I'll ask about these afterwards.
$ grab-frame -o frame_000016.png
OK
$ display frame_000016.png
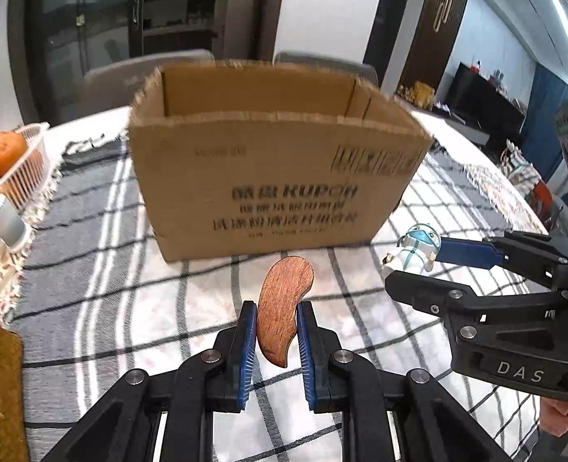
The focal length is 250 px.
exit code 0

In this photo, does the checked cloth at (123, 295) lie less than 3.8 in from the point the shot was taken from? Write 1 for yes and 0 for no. 0
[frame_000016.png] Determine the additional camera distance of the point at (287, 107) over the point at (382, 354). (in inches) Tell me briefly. That's about 3.0 in.
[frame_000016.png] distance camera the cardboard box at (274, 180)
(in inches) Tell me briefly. 7.0 in or so.
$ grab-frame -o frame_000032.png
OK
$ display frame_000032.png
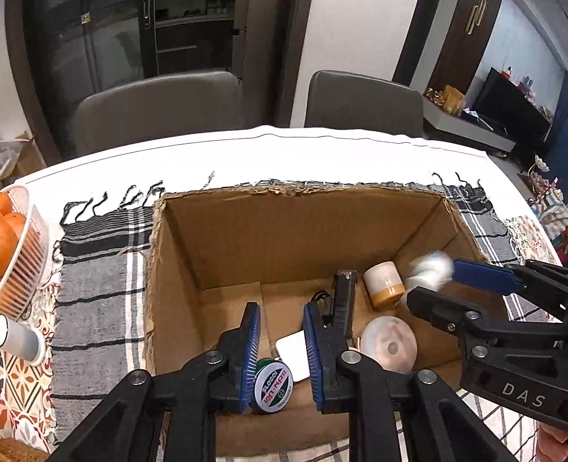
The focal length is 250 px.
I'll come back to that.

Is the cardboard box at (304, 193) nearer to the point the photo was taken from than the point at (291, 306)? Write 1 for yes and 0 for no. 1
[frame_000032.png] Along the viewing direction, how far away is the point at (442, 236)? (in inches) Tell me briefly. The camera is 7.8 in from the point at (442, 236).
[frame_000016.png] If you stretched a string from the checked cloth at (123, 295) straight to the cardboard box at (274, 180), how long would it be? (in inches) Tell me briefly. I get 6.9 in.
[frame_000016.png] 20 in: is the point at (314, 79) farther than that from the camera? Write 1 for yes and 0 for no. 0
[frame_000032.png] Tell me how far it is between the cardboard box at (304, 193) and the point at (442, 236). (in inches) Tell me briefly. That's roughly 5.4 in.
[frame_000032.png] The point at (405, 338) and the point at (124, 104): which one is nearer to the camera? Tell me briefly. Closer: the point at (405, 338)
